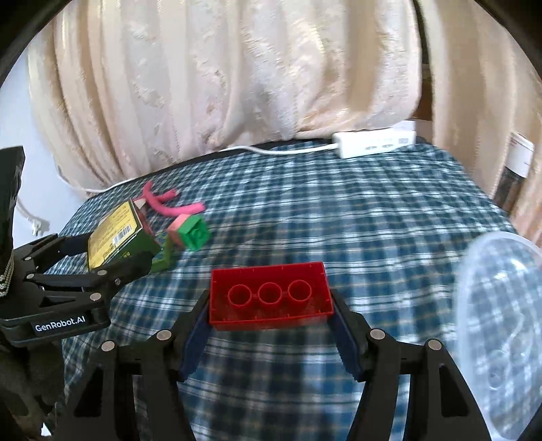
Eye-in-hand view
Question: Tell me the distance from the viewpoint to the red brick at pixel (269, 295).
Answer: 108 mm

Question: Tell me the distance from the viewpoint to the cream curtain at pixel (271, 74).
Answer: 284 mm

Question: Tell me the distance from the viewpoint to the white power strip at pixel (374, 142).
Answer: 331 mm

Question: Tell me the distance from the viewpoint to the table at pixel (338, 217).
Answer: 237 mm

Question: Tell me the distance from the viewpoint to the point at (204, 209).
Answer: 302 mm

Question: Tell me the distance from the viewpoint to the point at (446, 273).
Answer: 148 mm

